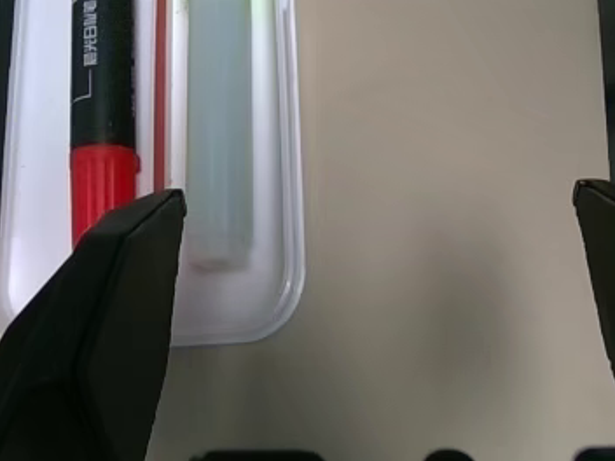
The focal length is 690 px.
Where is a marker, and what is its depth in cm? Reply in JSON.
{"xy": [105, 165], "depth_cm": 18.6}
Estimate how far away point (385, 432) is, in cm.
17.6
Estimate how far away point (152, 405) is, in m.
0.105
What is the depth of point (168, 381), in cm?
18.1
